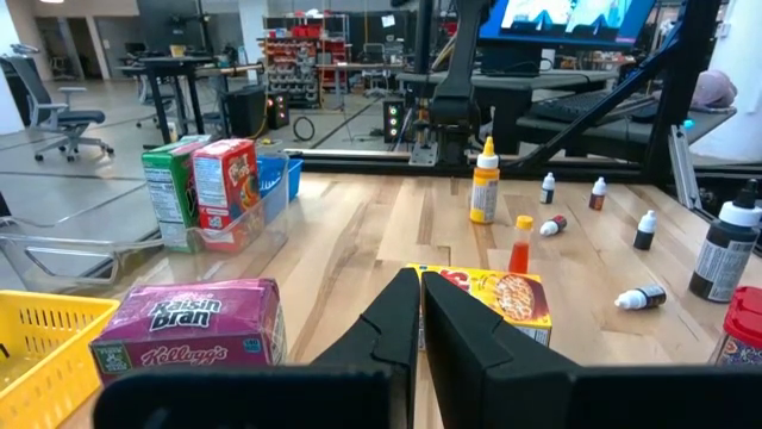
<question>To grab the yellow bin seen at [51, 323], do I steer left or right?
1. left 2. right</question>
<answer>1</answer>
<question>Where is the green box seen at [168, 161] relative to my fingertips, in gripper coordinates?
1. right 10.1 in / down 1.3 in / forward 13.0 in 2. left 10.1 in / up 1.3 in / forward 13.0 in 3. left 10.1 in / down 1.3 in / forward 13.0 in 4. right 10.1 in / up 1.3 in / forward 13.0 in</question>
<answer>3</answer>
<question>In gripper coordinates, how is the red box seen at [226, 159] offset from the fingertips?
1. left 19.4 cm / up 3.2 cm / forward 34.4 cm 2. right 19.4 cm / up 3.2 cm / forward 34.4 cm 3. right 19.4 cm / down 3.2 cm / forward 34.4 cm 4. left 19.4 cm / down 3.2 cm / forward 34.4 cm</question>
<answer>4</answer>
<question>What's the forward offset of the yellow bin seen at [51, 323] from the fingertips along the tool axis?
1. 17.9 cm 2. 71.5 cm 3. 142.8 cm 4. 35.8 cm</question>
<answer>1</answer>
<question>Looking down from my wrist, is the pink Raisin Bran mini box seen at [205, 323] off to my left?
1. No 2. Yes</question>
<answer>2</answer>
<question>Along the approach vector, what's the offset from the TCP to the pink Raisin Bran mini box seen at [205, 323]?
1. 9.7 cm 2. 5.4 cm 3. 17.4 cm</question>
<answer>2</answer>
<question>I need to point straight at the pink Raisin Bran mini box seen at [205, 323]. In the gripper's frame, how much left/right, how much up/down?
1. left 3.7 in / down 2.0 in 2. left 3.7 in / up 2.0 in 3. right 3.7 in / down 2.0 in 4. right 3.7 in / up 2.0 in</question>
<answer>1</answer>
